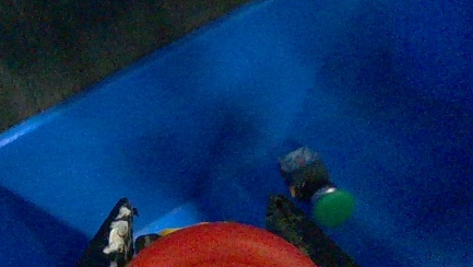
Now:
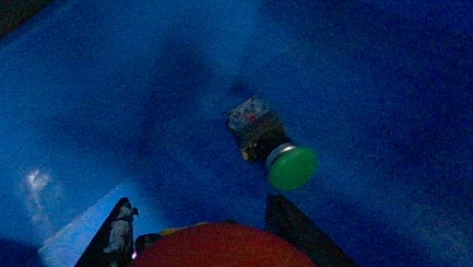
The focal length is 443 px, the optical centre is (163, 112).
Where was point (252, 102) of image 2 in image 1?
[303, 150]
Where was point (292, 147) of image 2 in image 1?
[333, 189]
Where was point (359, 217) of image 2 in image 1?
[388, 255]
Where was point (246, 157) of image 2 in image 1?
[293, 194]
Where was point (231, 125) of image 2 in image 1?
[283, 167]
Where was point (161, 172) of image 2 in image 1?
[217, 200]
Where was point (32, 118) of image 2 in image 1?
[127, 136]
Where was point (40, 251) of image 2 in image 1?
hidden
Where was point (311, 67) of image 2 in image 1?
[355, 129]
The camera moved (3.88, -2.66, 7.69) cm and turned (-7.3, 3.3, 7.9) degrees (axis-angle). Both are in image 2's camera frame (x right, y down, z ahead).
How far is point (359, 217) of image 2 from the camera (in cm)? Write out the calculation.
Same point in image 1: (388, 255)
Lens distortion: small
Corrected for the turn = (388, 255) rotated by (7.3, -3.3, -7.9) degrees = (364, 164)
Disparity in y = 164 - 217 = -53 px
Pixels from centre = 164 - 112 = 52 px
Depth = (focal length · move down - pixels from centre · move ahead) / disparity = (443 · (-2.66) - 52 · 7.69) / (-53) = (-1178.38 - 399.88) / (-53) = -1578.26 / (-53) = 29.8 cm
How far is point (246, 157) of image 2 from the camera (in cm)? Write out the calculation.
Same point in image 1: (293, 194)
Lens distortion: small
Corrected for the turn = (293, 194) rotated by (7.3, -3.3, -7.9) degrees = (270, 120)
Disparity in y = 120 - 157 = -37 px
Pixels from centre = 120 - 112 = 8 px
Depth = (focal length · move down - pixels from centre · move ahead) / disparity = (443 · (-2.66) - 8 · 7.69) / (-37) = (-1178.38 - 61.52) / (-37) = -1239.9 / (-37) = 33.5 cm
